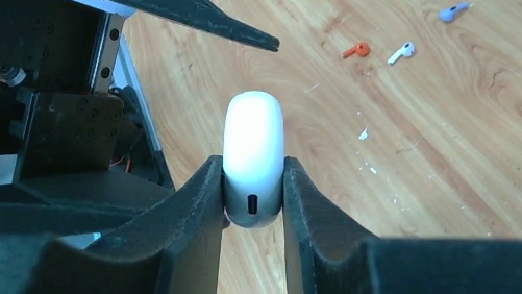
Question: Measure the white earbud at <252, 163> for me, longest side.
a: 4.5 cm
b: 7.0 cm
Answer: a

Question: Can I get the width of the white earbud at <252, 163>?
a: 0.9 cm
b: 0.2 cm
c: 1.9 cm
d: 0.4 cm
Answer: c

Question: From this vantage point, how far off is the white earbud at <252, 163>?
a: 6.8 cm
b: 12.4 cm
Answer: b

